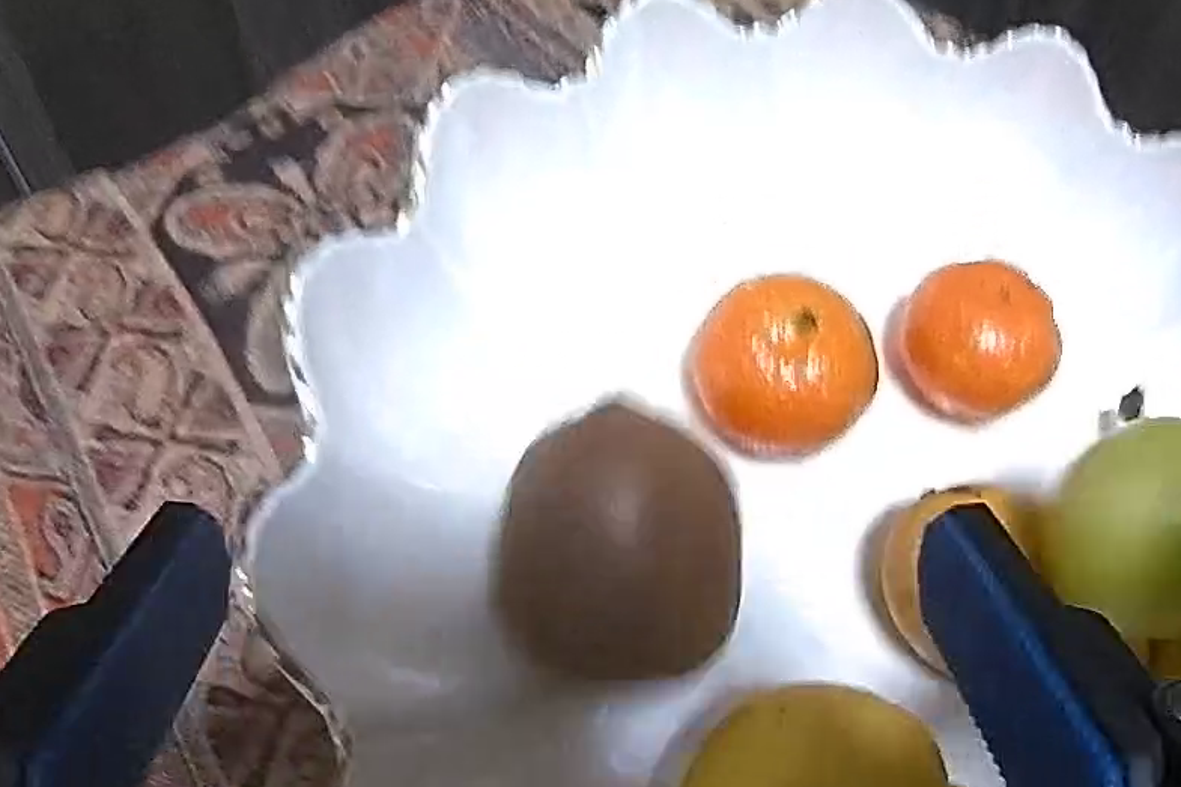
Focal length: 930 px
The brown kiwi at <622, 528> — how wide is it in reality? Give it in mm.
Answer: 48 millimetres
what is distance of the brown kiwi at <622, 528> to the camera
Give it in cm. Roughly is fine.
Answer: 17 centimetres
